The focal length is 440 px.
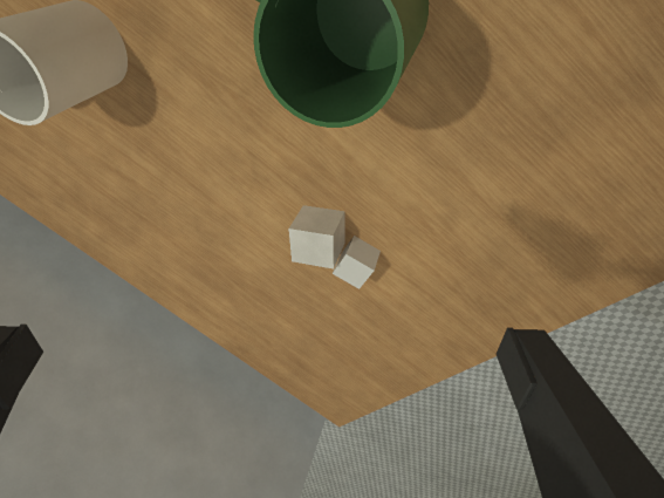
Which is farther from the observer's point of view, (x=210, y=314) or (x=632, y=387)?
(x=632, y=387)

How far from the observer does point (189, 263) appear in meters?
0.507

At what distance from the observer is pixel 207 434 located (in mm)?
593

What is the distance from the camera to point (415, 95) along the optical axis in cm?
32.1

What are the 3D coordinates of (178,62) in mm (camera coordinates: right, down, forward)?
(-125, -151, 358)

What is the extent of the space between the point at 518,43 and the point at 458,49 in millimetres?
37

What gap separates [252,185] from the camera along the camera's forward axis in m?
0.413

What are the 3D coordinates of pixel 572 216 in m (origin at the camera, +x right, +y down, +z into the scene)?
(0.187, -0.025, 0.343)

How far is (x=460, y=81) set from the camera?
307 mm

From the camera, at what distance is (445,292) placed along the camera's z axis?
1.394 feet

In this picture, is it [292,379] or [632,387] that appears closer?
[292,379]

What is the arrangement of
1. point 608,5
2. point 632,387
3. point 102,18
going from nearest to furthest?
point 608,5 < point 102,18 < point 632,387

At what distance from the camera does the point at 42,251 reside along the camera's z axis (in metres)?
0.595

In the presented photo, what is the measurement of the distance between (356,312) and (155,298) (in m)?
0.273

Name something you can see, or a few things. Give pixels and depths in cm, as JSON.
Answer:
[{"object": "mug", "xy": [335, 40], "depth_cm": 31.0}, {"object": "block", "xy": [317, 236], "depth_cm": 37.7}]

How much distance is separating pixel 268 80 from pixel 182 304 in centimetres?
39.3

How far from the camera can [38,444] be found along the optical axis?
0.480 metres

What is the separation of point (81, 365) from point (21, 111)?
0.339m
